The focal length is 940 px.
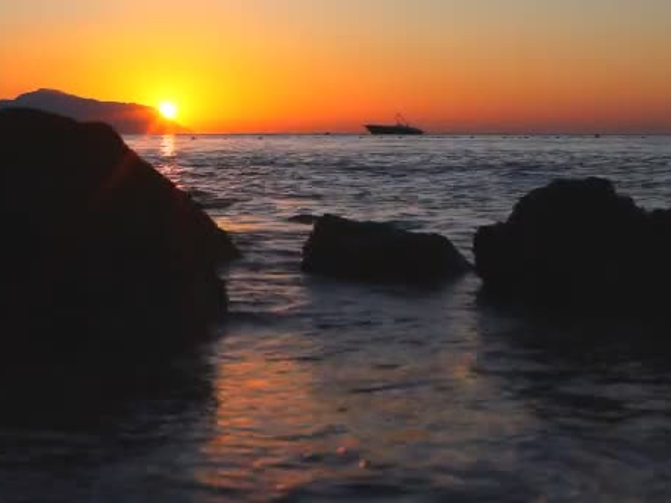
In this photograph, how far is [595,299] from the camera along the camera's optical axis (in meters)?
11.0

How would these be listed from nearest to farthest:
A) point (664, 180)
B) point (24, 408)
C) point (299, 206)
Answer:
point (24, 408)
point (299, 206)
point (664, 180)

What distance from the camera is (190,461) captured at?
5519 mm

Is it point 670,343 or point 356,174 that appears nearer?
point 670,343

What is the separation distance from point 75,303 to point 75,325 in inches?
8.4

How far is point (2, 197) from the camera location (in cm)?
945

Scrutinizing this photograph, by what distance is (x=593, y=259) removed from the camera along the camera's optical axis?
1128 cm

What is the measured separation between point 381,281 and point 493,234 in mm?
1690

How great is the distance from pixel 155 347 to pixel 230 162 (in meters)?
62.5

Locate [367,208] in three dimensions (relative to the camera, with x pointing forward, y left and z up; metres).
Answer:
(26.00, -0.88, 1.20)

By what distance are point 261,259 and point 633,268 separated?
641 centimetres

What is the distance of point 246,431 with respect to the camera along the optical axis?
6097 mm

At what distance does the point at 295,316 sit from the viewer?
1048cm

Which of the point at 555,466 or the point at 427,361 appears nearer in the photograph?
the point at 555,466

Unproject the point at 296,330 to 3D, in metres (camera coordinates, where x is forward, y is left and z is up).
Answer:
(9.75, 0.41, -0.82)

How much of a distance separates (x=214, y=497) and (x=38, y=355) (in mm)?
3819

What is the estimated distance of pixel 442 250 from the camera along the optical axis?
45.1ft

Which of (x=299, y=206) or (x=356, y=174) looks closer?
(x=299, y=206)

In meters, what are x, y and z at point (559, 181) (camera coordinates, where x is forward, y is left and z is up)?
(12.25, -2.92, 0.91)

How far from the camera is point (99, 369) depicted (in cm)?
778

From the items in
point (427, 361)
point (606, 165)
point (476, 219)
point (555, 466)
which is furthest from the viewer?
point (606, 165)

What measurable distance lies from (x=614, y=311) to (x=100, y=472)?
707cm

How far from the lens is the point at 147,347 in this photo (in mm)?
8631
